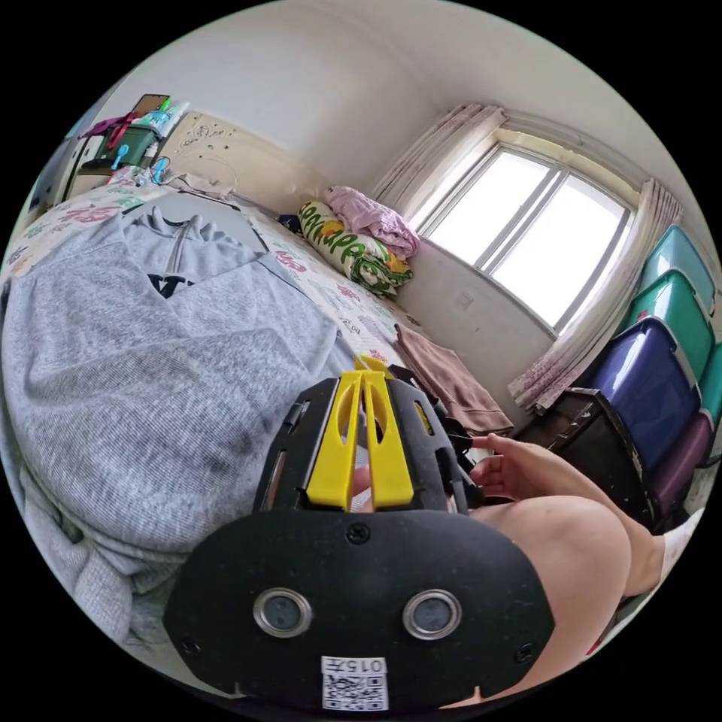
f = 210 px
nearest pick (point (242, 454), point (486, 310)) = point (242, 454)
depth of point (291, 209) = 1.9 m
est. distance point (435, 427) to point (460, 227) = 2.5 m
